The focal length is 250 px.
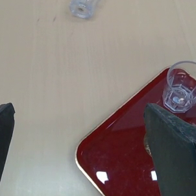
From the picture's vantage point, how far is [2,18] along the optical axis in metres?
0.505

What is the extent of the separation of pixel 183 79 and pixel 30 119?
0.859 ft

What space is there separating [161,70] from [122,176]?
19.3 centimetres

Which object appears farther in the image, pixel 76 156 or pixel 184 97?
pixel 184 97

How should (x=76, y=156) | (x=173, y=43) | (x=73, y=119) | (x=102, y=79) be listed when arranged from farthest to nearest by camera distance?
(x=173, y=43), (x=102, y=79), (x=73, y=119), (x=76, y=156)

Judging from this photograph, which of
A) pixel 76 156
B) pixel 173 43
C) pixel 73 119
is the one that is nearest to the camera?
pixel 76 156

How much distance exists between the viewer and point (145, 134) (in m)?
0.400

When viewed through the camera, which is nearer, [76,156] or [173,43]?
[76,156]

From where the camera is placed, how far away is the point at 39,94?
1.416ft

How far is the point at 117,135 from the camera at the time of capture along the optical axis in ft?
1.304

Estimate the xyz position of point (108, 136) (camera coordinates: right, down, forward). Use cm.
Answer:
(1.5, 5.9, 39.7)

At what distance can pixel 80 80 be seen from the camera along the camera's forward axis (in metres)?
0.442

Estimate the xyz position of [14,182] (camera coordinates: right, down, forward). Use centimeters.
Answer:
(-12.2, 12.3, 37.2)

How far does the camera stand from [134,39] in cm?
47.9

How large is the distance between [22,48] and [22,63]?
0.117ft

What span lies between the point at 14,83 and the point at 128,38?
225 millimetres

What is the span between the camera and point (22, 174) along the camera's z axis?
0.377m

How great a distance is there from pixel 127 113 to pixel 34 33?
241mm

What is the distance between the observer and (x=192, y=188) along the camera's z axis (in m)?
0.088

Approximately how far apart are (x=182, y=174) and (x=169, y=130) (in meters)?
0.019

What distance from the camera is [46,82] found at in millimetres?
441

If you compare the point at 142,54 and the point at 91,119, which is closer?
the point at 91,119

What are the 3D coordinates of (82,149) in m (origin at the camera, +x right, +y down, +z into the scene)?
(-0.024, 0.075, 0.384)
